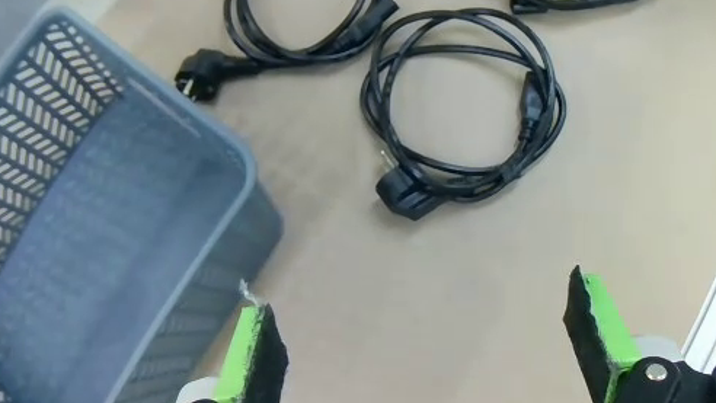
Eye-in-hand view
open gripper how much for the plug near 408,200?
2.7 cm
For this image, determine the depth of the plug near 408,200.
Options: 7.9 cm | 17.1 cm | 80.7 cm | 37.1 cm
37.1 cm
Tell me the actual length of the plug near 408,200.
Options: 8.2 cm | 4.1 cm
4.1 cm
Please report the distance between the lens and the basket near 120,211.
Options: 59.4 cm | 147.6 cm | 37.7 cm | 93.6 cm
37.7 cm
